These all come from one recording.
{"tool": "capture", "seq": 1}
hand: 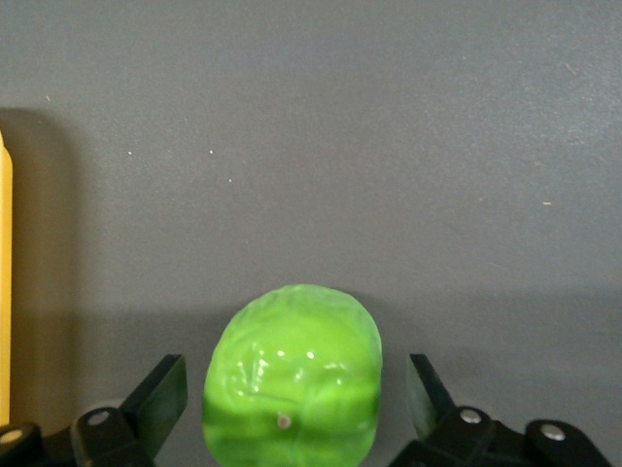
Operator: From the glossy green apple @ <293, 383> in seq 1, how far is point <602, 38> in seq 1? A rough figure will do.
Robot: about 21 centimetres
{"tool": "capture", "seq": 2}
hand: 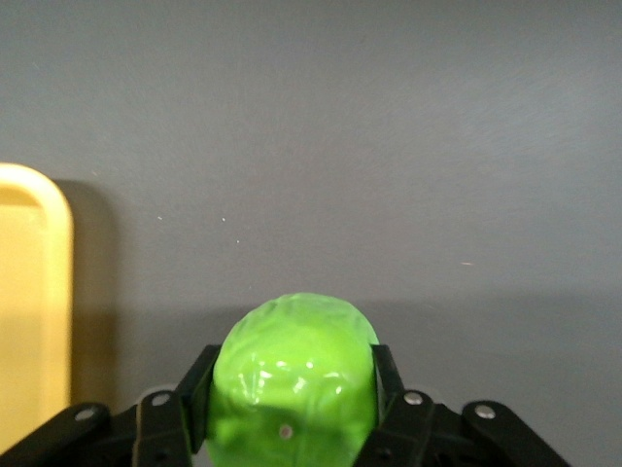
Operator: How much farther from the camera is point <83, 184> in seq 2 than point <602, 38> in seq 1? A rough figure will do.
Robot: 8 centimetres
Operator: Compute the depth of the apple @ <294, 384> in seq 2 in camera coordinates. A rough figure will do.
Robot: about 13 centimetres
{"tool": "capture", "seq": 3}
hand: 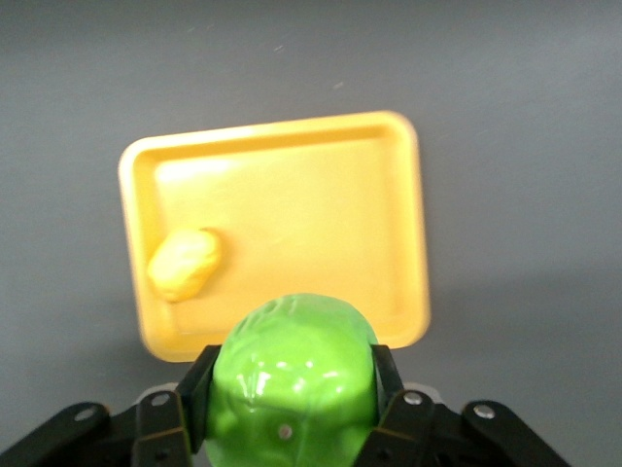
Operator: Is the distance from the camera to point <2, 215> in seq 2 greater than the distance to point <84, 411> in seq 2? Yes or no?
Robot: yes
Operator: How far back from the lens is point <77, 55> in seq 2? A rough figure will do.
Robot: about 25 centimetres
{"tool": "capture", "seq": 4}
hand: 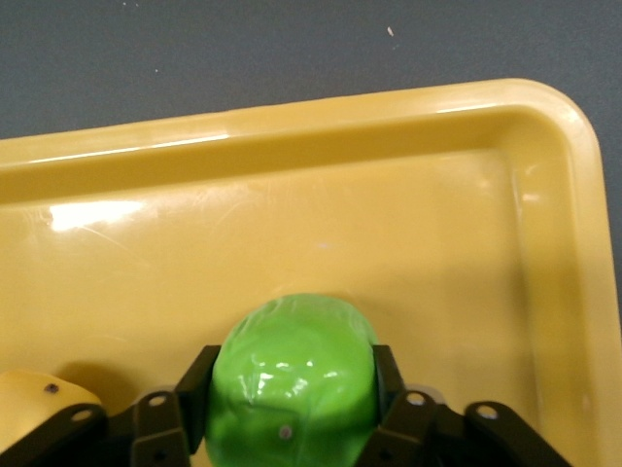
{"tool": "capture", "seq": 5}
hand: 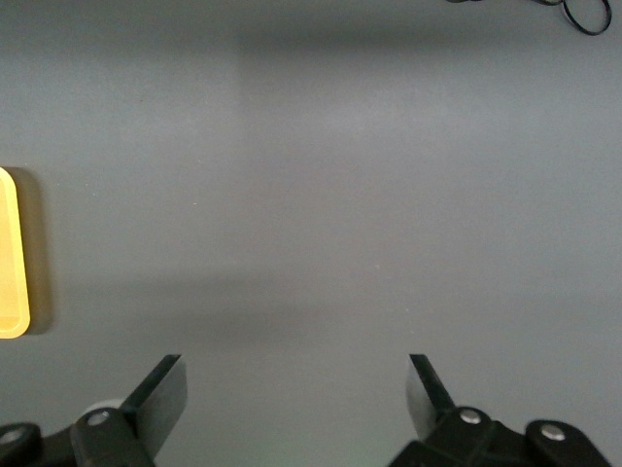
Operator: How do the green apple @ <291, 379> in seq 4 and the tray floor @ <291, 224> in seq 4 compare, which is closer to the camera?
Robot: the green apple
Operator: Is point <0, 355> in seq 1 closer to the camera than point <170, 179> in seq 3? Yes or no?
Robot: yes
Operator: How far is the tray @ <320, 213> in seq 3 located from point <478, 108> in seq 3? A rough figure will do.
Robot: about 22 centimetres
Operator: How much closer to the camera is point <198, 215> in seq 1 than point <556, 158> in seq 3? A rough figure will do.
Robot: 23 centimetres
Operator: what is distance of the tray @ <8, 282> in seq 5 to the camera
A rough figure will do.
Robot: about 58 centimetres
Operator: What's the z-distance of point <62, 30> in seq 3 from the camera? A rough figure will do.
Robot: about 45 centimetres
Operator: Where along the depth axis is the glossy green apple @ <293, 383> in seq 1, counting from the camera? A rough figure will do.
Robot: about 12 centimetres
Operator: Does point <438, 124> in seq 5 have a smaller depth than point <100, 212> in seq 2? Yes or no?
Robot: no
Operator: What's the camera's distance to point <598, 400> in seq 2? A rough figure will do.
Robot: about 26 centimetres
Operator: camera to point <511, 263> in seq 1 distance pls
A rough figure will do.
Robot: about 18 centimetres
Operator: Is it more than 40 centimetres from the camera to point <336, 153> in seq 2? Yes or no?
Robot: no
